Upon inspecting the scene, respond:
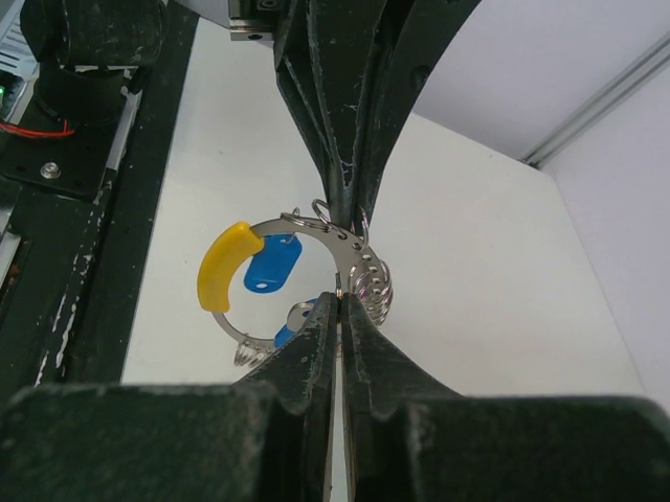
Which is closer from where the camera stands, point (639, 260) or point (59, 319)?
point (59, 319)

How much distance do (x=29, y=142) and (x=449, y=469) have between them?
1.455 ft

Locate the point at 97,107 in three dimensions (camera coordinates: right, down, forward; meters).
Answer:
(-0.206, -0.126, 0.394)

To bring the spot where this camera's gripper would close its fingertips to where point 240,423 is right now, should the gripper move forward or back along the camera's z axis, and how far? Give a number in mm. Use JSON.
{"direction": "back", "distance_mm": 117}

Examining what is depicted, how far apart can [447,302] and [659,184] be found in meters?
0.442

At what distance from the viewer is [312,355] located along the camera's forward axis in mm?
92

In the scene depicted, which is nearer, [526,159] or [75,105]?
[75,105]

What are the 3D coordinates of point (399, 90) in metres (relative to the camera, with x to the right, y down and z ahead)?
(0.022, -0.055, 0.153)

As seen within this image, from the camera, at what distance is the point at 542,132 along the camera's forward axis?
0.877 m

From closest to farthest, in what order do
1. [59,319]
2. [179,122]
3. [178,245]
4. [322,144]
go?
[322,144]
[59,319]
[178,245]
[179,122]

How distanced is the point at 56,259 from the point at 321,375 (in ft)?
1.092

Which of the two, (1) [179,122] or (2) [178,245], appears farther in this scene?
(1) [179,122]

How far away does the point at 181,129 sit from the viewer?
1.563ft

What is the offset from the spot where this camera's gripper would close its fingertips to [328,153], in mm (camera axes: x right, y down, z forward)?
(-4, -55, 27)

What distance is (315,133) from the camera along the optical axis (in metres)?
0.194

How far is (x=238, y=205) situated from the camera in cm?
45.9

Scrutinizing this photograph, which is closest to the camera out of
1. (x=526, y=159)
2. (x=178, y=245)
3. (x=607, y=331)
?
(x=178, y=245)

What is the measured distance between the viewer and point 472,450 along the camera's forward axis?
31 millimetres

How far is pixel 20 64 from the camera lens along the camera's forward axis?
1.369 feet

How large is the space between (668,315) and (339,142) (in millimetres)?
698

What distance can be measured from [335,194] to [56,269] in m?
0.261

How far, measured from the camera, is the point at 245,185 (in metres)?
0.477

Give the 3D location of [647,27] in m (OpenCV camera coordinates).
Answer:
(0.500, -0.358, 0.703)

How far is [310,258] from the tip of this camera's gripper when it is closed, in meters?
0.322

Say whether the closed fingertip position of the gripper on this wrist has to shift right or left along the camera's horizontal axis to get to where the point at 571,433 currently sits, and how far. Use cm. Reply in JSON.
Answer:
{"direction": "right", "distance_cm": 1.6}

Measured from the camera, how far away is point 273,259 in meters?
0.222

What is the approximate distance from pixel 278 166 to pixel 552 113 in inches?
23.60
